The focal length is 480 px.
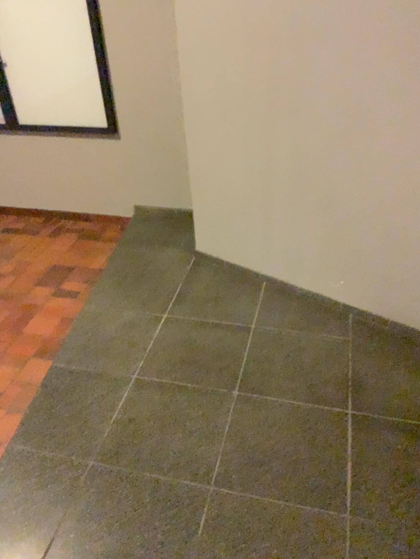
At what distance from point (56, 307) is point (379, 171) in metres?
2.36

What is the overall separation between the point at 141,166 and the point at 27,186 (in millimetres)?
1249

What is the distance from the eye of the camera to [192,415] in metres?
2.42

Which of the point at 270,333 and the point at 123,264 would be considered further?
the point at 123,264

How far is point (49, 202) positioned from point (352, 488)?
371 centimetres

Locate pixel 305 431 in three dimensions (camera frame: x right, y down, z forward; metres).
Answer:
(0.46, 0.74, 2.31)

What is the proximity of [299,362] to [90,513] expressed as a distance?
132cm

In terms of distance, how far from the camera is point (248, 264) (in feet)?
11.1

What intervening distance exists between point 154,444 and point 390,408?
1.18 meters

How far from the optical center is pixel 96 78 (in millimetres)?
3697

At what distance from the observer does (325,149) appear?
2580mm

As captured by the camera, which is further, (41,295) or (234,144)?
(41,295)

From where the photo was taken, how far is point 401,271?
267 centimetres

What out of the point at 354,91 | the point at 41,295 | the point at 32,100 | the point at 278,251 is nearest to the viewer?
the point at 354,91

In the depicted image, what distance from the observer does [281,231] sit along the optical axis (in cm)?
306

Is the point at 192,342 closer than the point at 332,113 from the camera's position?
No

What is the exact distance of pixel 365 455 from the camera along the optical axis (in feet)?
7.19

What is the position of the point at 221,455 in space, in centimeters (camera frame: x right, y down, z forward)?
(5, 82, 222)

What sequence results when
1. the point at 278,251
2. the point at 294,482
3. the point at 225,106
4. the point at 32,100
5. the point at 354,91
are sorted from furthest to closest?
the point at 32,100, the point at 278,251, the point at 225,106, the point at 354,91, the point at 294,482

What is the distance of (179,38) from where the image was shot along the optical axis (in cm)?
278

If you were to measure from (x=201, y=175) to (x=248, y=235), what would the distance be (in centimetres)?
52

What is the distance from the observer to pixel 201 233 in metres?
3.52

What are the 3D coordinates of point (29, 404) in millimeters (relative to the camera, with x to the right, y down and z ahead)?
(-968, 674, 2565)
